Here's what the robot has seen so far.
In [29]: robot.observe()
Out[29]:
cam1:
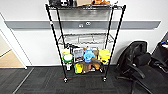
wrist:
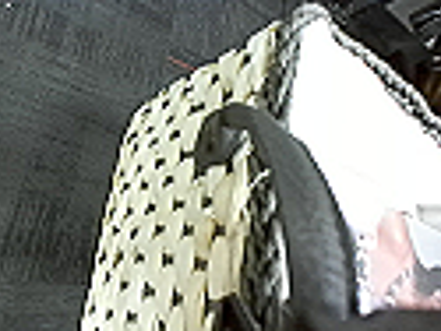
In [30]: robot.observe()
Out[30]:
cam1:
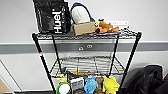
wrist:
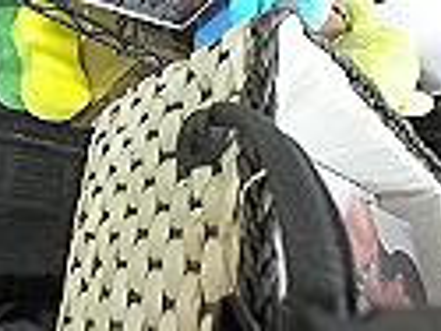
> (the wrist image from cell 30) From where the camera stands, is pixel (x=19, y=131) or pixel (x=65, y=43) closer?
Pixel (x=65, y=43)
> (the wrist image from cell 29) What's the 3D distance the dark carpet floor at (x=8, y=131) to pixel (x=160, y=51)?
Around 41.6 cm
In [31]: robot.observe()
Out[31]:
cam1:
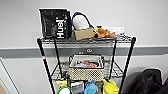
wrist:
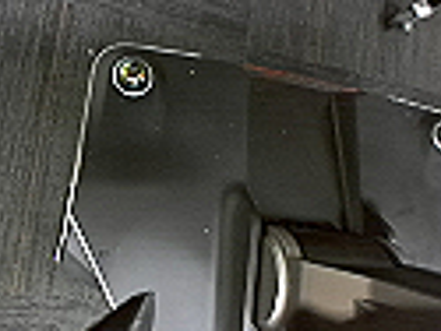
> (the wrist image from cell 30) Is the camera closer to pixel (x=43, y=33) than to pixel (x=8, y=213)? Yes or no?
Yes
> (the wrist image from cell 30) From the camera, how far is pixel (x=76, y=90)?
Around 57.4 cm
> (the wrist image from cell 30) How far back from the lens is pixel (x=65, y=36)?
Around 60.7 cm
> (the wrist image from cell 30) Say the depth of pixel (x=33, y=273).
Around 75.0 cm
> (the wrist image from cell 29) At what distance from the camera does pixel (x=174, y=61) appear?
Around 83.3 cm
